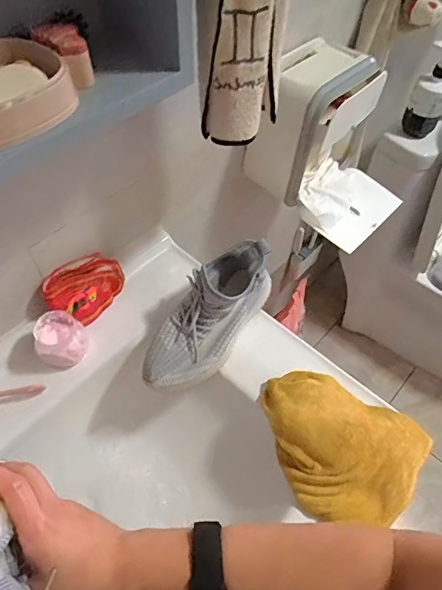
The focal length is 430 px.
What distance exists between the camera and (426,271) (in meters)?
1.216

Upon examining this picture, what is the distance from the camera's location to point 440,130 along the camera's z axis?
102.0 cm

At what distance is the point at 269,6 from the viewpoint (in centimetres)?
41.1

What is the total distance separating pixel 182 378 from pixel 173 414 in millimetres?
104

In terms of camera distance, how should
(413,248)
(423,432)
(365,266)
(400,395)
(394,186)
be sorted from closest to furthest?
(423,432)
(394,186)
(413,248)
(365,266)
(400,395)

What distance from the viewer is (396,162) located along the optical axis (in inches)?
40.33

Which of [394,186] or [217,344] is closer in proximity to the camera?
[217,344]

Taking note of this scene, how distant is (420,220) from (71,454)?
0.980m

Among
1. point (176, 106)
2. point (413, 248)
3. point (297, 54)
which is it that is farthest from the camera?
point (413, 248)

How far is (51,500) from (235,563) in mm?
157

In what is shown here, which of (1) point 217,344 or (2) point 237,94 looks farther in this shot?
(1) point 217,344

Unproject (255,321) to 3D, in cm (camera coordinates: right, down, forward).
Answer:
(5.2, 3.9, 64.5)

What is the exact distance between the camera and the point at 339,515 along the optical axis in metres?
0.473

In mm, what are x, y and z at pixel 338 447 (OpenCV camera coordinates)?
(135, 174, 493)

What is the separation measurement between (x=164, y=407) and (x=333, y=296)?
3.259ft

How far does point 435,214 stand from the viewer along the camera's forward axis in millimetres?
1090

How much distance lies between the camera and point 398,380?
4.877 ft

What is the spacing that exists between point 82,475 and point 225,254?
38.4cm

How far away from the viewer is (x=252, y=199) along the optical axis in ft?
3.423

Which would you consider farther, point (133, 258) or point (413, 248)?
point (413, 248)

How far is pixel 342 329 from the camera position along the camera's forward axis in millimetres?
1550

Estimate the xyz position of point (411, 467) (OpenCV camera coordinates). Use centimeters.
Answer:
(22.0, 19.9, 49.9)

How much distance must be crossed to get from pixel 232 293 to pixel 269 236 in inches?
27.02
